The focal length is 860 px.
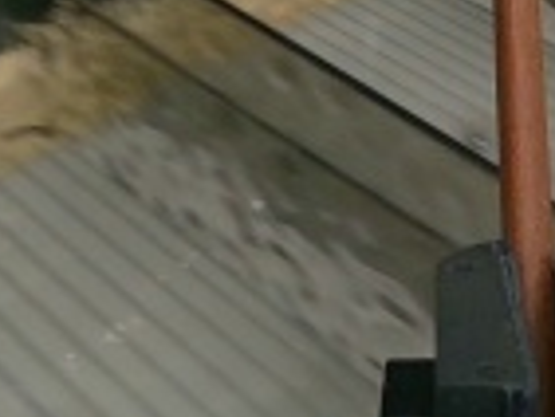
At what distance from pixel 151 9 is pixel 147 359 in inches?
4.42

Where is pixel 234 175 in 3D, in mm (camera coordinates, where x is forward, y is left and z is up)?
(244, 11, 9)

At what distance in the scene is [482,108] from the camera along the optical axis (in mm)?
332

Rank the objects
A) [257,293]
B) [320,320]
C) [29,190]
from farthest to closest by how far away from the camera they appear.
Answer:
1. [29,190]
2. [257,293]
3. [320,320]

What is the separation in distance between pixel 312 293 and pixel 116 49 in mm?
91

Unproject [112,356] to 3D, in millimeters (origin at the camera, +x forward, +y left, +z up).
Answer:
(263, 47, -44)

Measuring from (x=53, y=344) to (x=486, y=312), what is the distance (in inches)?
8.08

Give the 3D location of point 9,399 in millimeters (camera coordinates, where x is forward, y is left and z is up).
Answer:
(256, 73, -54)

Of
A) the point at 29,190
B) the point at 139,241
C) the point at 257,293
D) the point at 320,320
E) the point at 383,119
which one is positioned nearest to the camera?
the point at 383,119

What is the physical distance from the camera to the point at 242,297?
0.273 m

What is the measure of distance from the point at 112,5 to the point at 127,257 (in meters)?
0.087

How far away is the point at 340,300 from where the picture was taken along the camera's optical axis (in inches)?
9.24

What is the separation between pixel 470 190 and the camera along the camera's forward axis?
208 mm

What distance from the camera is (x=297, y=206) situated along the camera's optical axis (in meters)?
0.226

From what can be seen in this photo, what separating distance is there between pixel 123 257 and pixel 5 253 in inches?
1.48

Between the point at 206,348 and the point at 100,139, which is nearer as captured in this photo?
the point at 206,348

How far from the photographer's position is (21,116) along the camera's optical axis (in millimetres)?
334

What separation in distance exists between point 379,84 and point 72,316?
0.496ft

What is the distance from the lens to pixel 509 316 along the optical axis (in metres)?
0.083

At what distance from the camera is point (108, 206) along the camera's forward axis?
0.308 m

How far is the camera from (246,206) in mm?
249

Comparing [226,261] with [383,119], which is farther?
[226,261]

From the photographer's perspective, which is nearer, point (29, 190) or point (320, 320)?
point (320, 320)
